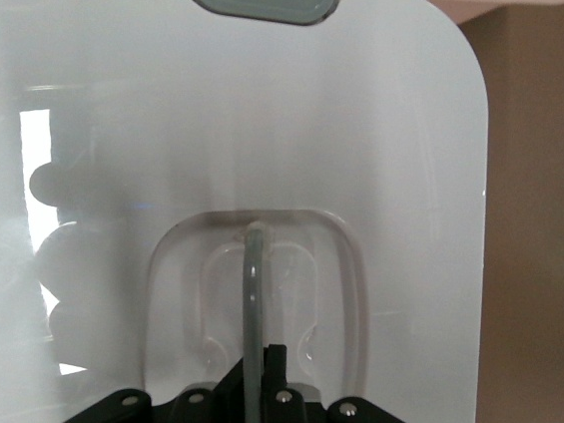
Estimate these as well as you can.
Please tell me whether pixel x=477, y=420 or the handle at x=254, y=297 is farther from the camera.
pixel x=477, y=420

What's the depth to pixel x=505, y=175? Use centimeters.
42.3

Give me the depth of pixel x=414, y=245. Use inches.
9.4

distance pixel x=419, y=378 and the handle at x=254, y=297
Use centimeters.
14.5

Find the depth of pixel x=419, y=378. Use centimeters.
24.1

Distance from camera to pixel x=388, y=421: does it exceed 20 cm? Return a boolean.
False

